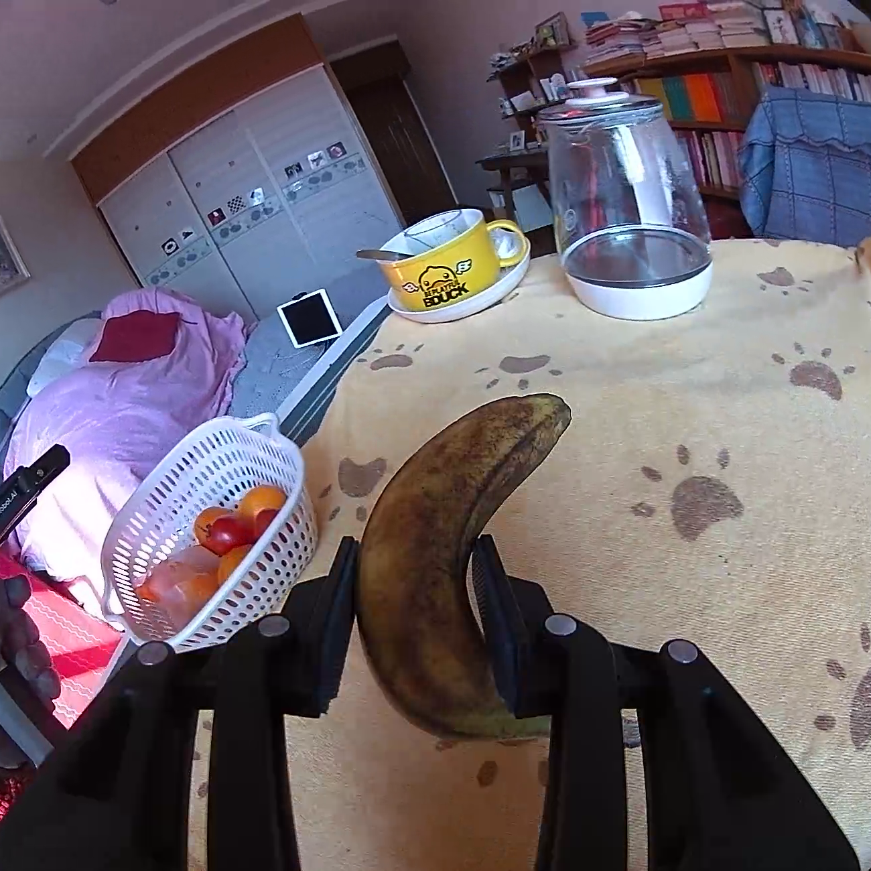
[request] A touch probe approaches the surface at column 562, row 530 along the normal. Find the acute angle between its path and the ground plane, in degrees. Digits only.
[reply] 90
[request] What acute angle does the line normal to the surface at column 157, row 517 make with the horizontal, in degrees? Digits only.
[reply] 14
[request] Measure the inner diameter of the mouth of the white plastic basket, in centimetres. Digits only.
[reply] 16.9
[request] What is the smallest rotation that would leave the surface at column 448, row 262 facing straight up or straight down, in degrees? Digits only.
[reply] 90
